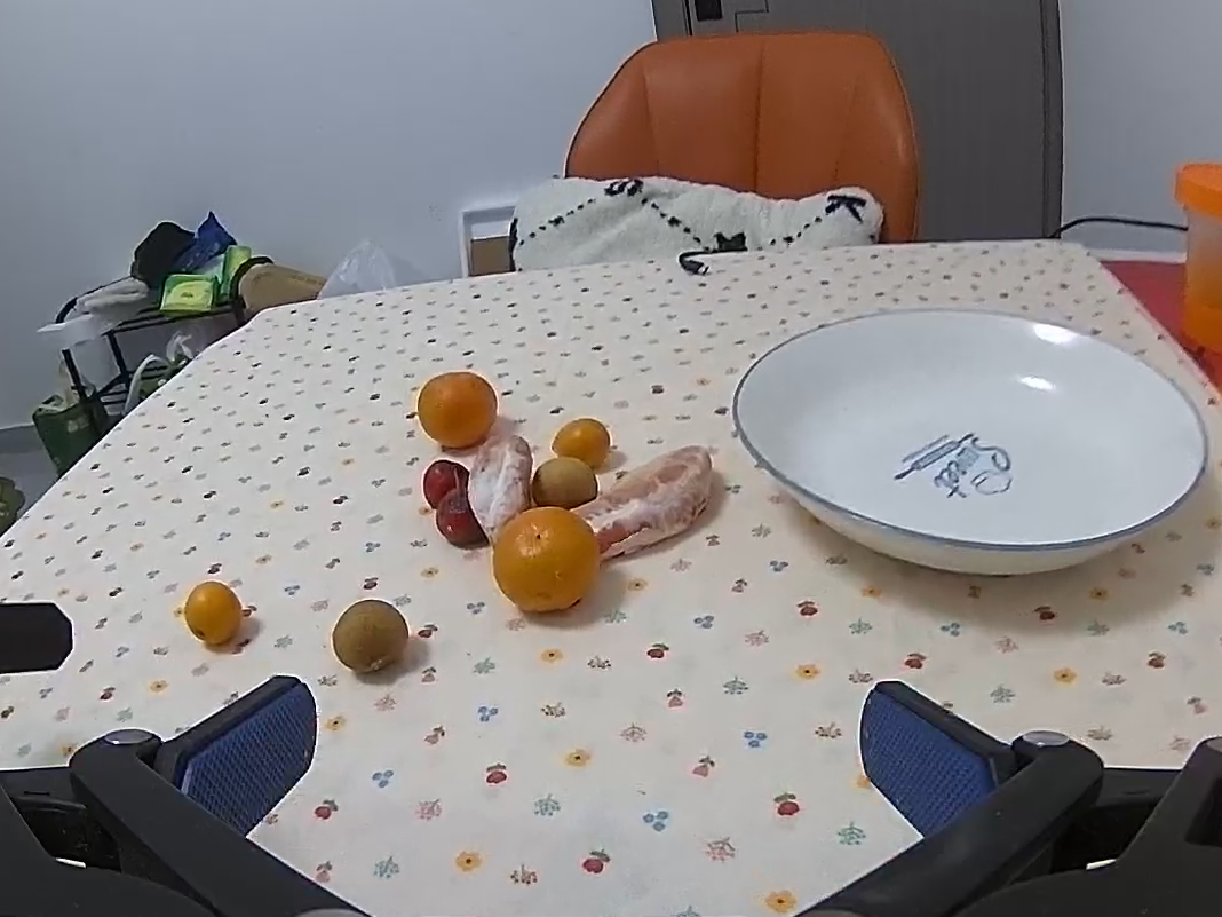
**Question:** Tell me how far into the scene the small orange near (454, 403) sits, measured from the camera.
[A] 73 cm
[B] 25 cm
[C] 42 cm
**Answer:** C

**Question:** How about the kiwi near (372, 631), does it exceed 4.2 cm across?
[A] Yes
[B] No
**Answer:** B

**Question:** need width of the larger orange near (544, 558)
[A] 6 cm
[B] 11 cm
[C] 4 cm
[D] 2 cm
**Answer:** C

**Question:** Please report the distance between the lens and the white bowl.
[A] 71 cm
[B] 37 cm
**Answer:** B

